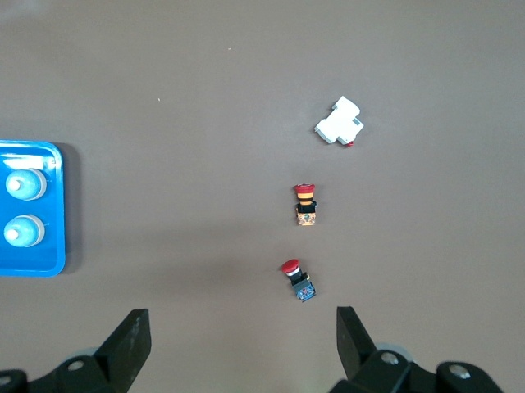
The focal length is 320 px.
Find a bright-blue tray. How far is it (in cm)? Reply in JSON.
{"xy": [43, 259], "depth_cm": 63.9}
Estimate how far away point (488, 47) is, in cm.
59.3
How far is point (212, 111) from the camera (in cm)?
61.2
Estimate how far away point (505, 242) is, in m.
0.628
